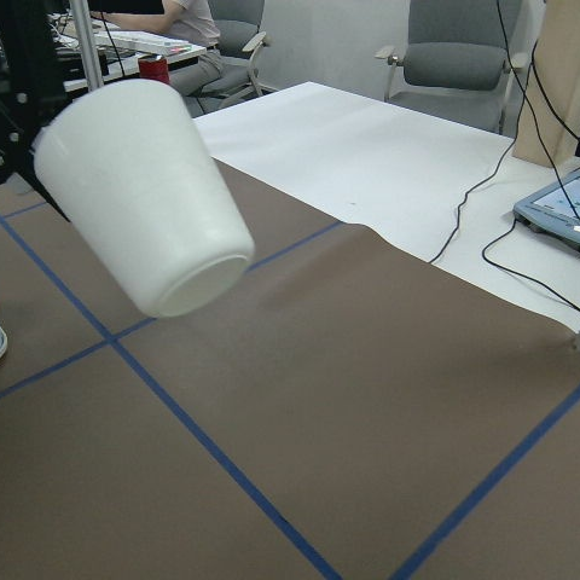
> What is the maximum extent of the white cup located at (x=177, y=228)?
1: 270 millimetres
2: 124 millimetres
2: 124 millimetres
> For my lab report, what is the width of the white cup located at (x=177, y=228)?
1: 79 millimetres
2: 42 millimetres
1: 79 millimetres
